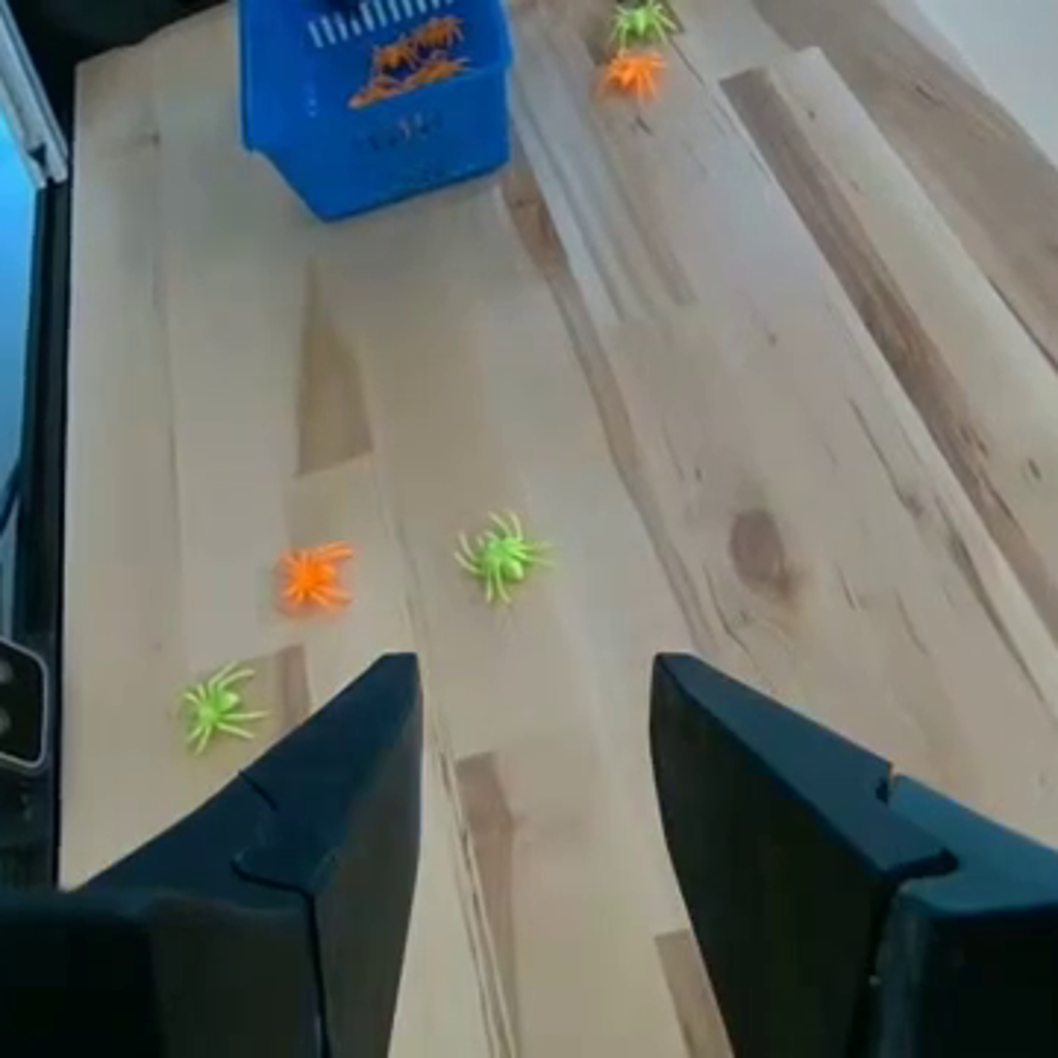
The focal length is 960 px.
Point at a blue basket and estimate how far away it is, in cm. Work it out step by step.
Position in the image: (360, 157)
Endpoints: (242, 110), (504, 110)
Span in pixels = 504 - 242 = 262 px
Real span ≈ 10.9 cm
Depth = focal length · real span / span in pixels = 960 · 10.9 / 262 = 39.9 cm
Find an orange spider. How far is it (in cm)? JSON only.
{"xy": [312, 586], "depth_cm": 34.1}
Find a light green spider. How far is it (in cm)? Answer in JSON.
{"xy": [504, 556], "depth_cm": 32.7}
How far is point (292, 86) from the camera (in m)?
0.45
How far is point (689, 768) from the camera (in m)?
0.09
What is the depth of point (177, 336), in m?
0.42
